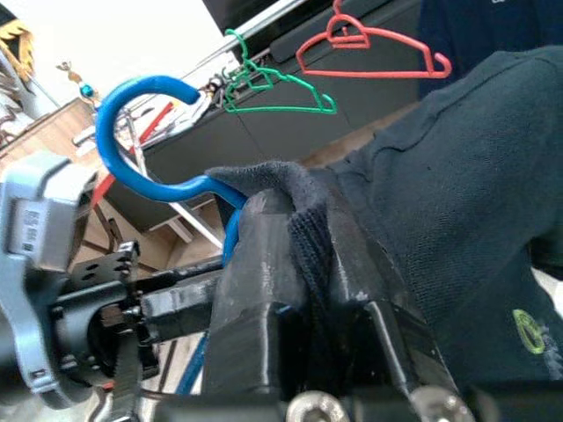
estimated depth of the point at [113, 326] (meters) = 0.154
camera proximity the point at [285, 178] vs the point at [61, 142] = point at [285, 178]
point-to-point distance the point at [259, 20]–the point at [285, 178] (meters) = 0.705
farther item, the point at [259, 20] vs the point at [84, 269] = point at [259, 20]
